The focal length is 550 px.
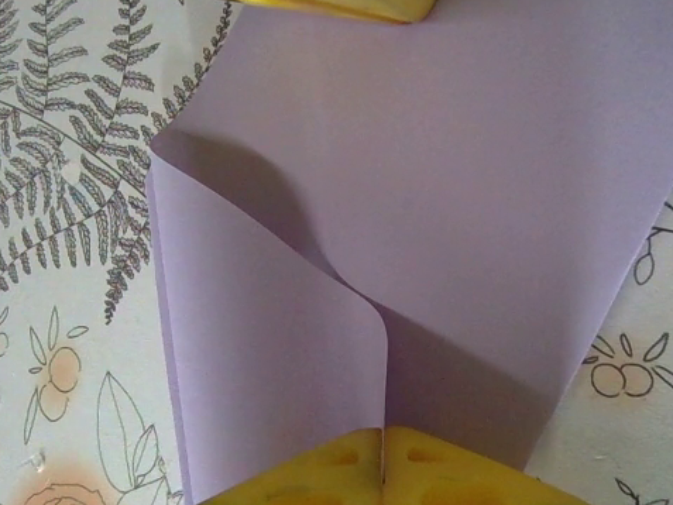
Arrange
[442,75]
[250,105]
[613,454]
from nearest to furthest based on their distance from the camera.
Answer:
[613,454] < [442,75] < [250,105]

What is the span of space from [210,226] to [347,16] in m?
0.05

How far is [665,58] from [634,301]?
3.9 cm

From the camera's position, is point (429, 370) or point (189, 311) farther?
point (189, 311)

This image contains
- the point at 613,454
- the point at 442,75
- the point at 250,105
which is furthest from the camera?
the point at 250,105

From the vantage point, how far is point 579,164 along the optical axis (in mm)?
88

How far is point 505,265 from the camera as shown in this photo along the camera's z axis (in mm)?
92

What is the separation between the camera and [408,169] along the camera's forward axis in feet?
0.34

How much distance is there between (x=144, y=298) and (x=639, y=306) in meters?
0.10

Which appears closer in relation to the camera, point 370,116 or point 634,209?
point 634,209

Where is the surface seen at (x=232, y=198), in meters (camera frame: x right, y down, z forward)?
(-0.022, -0.012, 0.120)

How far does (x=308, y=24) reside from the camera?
11.7 centimetres

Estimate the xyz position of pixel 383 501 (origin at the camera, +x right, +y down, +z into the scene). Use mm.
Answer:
(6, 30, 67)

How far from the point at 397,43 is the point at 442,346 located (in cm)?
5.9

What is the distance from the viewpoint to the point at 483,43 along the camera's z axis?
0.10 m

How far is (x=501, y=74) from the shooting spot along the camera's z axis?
0.314 ft

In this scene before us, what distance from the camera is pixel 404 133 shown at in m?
0.10

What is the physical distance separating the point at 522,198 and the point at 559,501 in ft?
0.16

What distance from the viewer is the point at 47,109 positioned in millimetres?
152

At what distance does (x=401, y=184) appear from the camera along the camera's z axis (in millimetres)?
102

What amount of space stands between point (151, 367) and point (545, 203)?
89 mm

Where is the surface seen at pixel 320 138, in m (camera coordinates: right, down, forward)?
(-0.003, -0.023, 0.112)

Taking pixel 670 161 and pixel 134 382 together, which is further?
pixel 134 382
